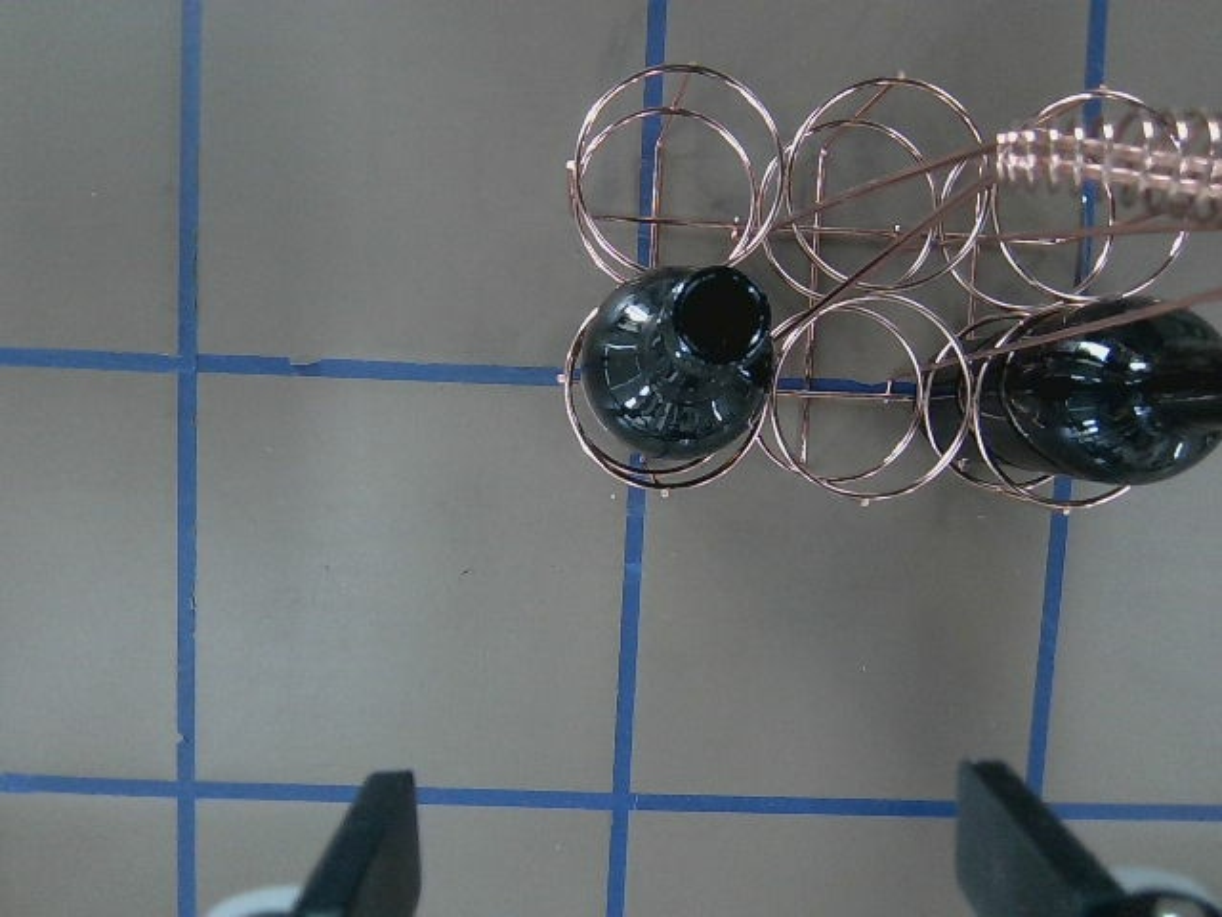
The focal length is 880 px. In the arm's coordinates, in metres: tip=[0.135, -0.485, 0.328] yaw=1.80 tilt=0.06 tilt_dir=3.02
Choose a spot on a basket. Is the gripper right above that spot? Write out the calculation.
Basket: pixel (1127, 153)
Where the gripper would land: (627, 540)
Error right in the image ~ 0.084 m
Error up in the image ~ 0.114 m
Image right, in the arm's axes = (cos(yaw), sin(yaw)) = (cos(1.80), sin(1.80)) = (-0.227, 0.974)
Image up, in the arm's axes = (-sin(yaw), cos(yaw)) = (-0.974, -0.227)
Move = error right * image right + error up * image up = 0.084 * (-0.227, 0.974) + 0.114 * (-0.974, -0.227) = (-0.130, 0.056) m
New position = tip + move = (0.135, -0.485) + (-0.130, 0.056) = (0.005, -0.429) m
Distance to move = sqrt((-0.130)**2 + 0.056**2) = 0.142 m
Lined up (within 0.02 m)? 0.142 >= 0.02, so no
